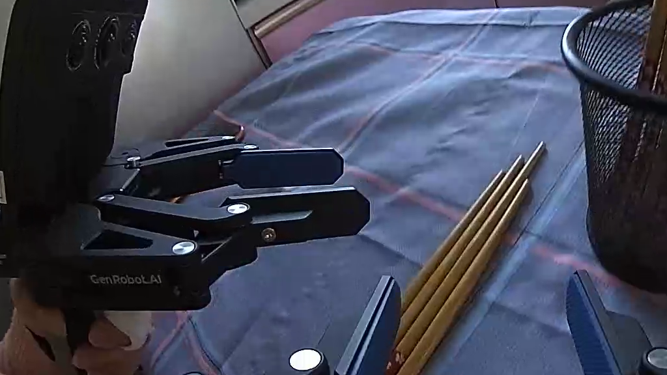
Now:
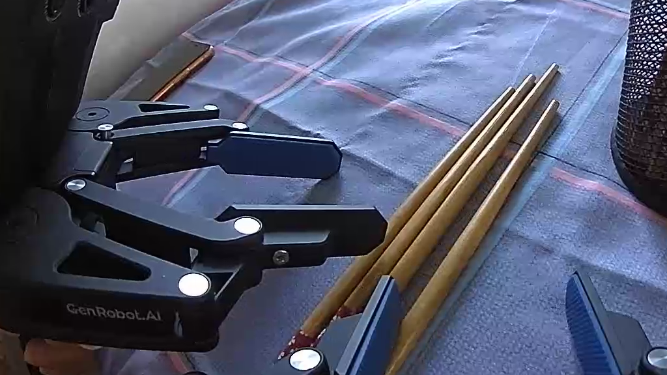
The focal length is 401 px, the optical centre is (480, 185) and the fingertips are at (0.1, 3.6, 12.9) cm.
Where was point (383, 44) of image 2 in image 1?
[393, 129]
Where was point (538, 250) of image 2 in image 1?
[518, 319]
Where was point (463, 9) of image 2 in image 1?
[463, 89]
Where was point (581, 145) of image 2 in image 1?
[561, 221]
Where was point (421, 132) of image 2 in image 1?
[425, 217]
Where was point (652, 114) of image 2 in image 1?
[613, 199]
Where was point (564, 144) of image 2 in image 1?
[546, 221]
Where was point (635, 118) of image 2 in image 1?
[600, 202]
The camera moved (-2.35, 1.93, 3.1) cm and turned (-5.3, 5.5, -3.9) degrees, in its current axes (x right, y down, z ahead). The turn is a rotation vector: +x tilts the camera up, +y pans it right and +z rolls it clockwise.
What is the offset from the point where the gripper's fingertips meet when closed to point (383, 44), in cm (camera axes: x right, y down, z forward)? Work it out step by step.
Match in image 1: (393, 129)
Lens distortion: too large to triangulate
Estimated depth ≈ 24.5 cm
Right of the camera ≈ -6.3 cm
Down from the camera ≈ -9.2 cm
From the fingertips = (right, down, depth) − fingertips = (-6.3, -9.2, 24.5) − (0.1, 3.6, 12.9) = (-6.4, -12.8, 11.6) cm
If I closed now, would that point be between the fingertips? no
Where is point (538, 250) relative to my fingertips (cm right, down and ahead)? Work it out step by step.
Match in image 1: (518, 319)
Lens distortion: small
With the camera's turn undone = (518, 319) rotated by (5.3, -5.5, 3.9) degrees = (471, 279)
Shift in x = 471 − 538 = -67 px
Pixels from centre = 471 − 480 = -9 px
Depth = (focal length × move right − pixels from centre × move ahead) ÷ shift = (401 × (-2.35) − (-9) × 3.1) ÷ (-67) = (-942.35 − (-27.9)) ÷ (-67) = -914.45 ÷ (-67) = 13.6 cm
Right of the camera = (x − centre x) × depth ÷ focal length = (538 − 480) × 13.6 ÷ 401 = 2.0 cm
Down from the camera = (y − centre y) × depth ÷ focal length = (250 − 185) × 13.6 ÷ 401 = 2.2 cm
From the fingertips = (right, down, depth) − fingertips = (2.0, 2.2, 13.6) − (0.1, 3.6, 12.9) = (1.9, -1.4, 0.7) cm
If I closed now, would that point be between the fingertips? maybe
